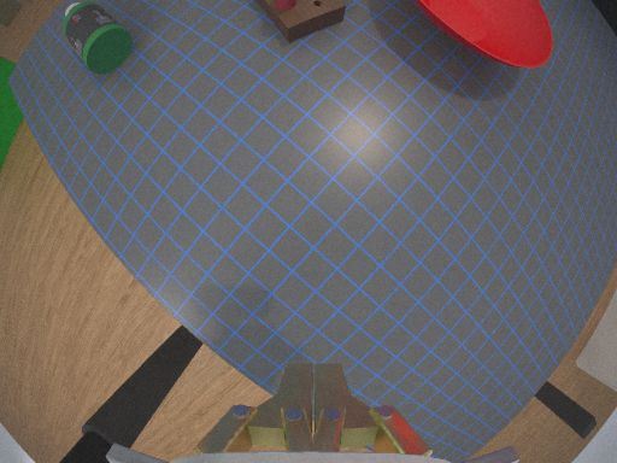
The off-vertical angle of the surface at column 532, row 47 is 41 deg.
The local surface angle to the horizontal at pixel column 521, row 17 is 45 deg.
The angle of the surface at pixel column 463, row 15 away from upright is 90 deg.
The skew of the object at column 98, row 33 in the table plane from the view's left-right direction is 45 deg.
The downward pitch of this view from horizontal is 85 deg.
